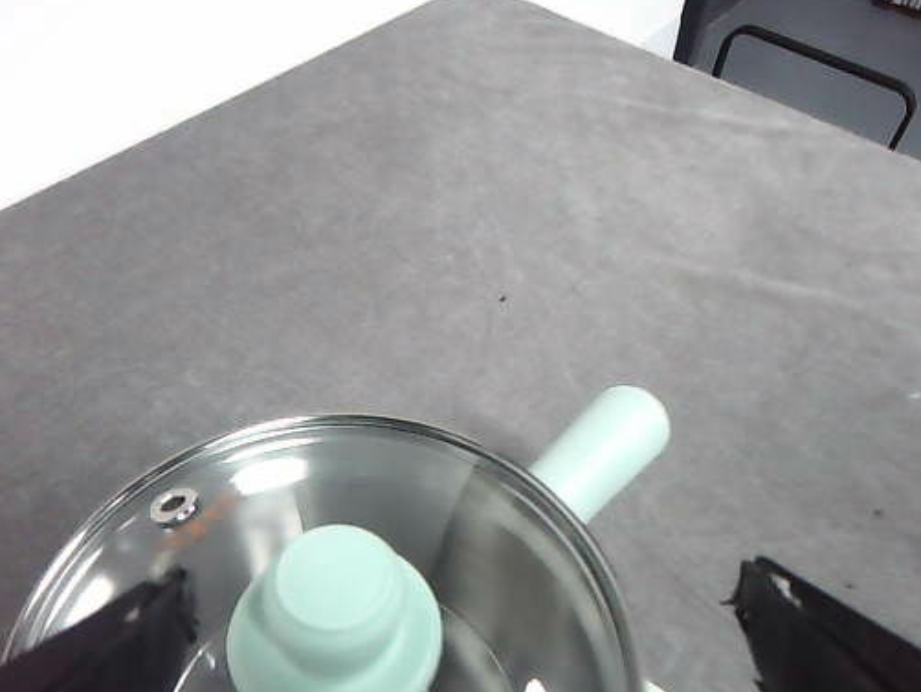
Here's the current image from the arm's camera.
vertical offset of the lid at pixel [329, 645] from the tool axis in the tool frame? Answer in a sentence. The gripper's vertical error to the lid at pixel [329, 645], expressed in its own frame, is 1.6 in down.
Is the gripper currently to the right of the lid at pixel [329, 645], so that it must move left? Yes.
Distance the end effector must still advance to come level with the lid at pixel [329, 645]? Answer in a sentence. Along the tool axis, the lid at pixel [329, 645] sits beyond the tool tip by 1.6 in.
